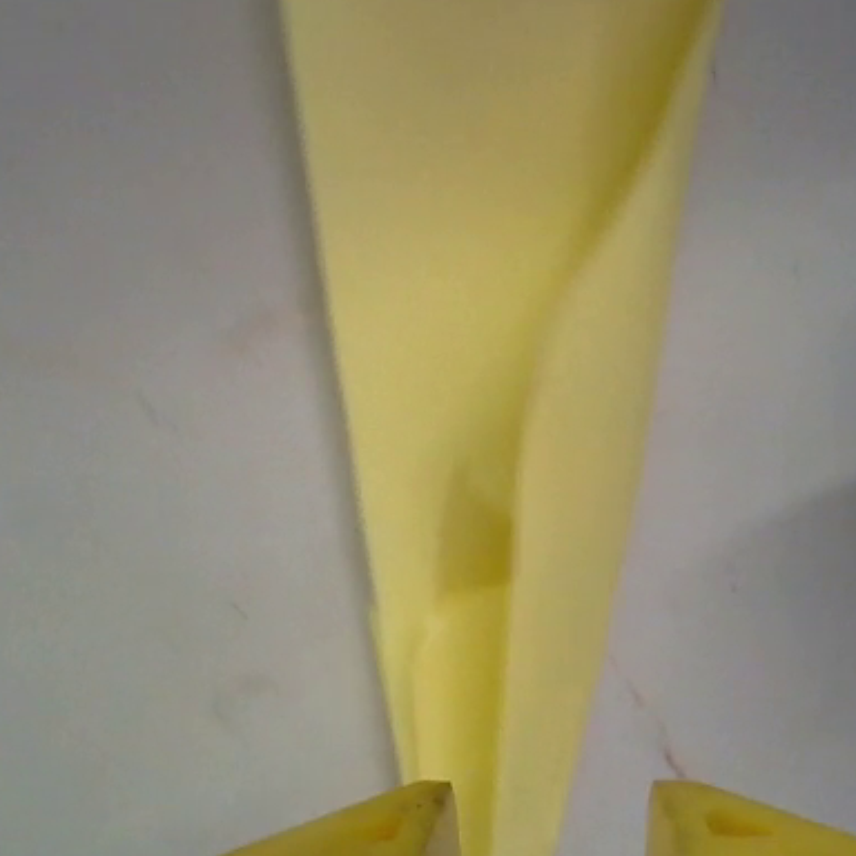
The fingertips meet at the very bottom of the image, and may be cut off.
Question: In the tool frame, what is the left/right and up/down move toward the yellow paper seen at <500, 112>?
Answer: 8 mm to the left / 67 mm up

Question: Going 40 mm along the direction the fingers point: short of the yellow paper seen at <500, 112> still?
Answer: yes

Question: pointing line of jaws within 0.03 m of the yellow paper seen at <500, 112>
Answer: no

